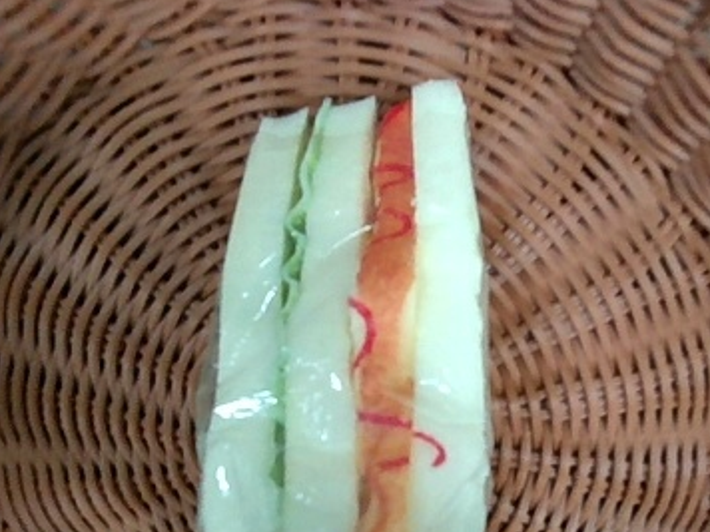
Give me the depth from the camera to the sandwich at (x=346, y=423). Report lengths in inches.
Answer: 4.9 in
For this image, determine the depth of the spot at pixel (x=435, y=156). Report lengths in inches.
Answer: 5.8 in
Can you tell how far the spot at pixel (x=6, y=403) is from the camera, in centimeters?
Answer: 22.9 cm
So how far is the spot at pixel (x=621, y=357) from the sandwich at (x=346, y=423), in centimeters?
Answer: 9.8 cm
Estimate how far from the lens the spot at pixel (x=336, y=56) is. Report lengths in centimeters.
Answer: 19.6 cm
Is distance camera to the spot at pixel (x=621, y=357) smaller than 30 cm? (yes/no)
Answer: Yes
